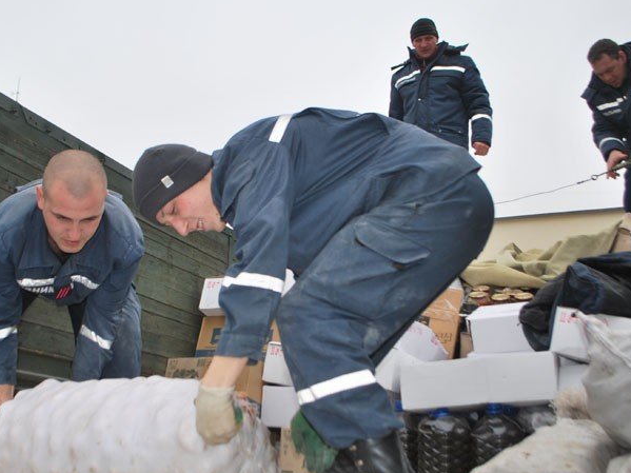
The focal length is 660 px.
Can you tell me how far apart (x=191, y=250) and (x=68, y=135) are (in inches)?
46.1

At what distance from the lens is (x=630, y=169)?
4.30 m

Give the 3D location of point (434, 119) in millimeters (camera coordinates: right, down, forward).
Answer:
(793, -784, 4516)

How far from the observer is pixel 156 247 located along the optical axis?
3976 mm

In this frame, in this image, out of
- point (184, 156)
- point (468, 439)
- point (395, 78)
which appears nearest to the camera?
point (184, 156)

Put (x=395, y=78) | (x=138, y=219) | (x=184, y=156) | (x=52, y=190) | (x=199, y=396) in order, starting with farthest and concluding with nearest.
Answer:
(x=395, y=78), (x=138, y=219), (x=52, y=190), (x=184, y=156), (x=199, y=396)

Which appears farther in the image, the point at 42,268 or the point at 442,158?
the point at 42,268

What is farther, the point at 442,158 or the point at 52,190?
the point at 52,190

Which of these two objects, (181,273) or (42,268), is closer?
(42,268)

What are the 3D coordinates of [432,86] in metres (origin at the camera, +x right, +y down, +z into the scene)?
(0.79, -1.01, 4.57)

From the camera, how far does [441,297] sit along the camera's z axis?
3788 millimetres

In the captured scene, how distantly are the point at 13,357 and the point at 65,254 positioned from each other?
0.45 meters

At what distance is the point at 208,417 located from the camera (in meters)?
1.50

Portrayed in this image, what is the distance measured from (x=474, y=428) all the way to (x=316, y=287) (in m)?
1.52

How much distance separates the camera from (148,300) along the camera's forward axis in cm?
382

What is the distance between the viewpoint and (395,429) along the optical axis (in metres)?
1.52

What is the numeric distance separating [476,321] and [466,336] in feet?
1.65

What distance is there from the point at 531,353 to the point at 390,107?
8.47 ft

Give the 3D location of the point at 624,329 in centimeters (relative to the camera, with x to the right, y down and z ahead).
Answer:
(117, 35, 262)

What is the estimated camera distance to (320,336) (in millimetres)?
1544

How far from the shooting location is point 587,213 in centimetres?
719

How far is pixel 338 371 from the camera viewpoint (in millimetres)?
1511

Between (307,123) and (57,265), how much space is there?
4.17ft
